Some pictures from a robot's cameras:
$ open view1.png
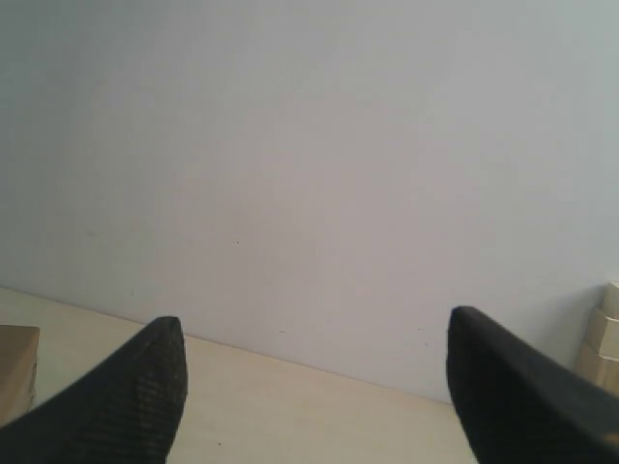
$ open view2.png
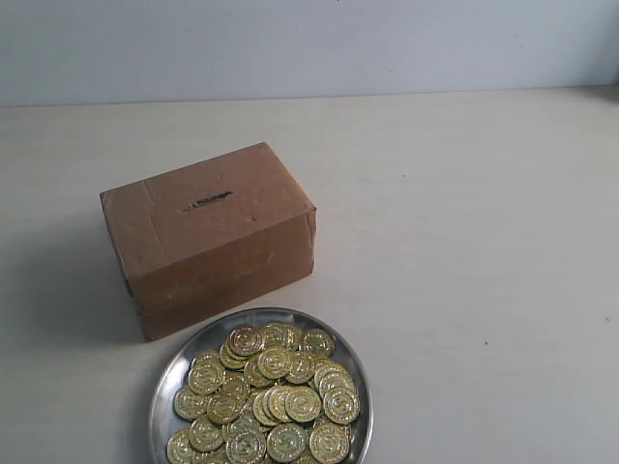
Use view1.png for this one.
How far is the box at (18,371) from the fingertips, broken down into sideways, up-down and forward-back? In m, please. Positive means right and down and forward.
-0.237, 0.186, 0.226
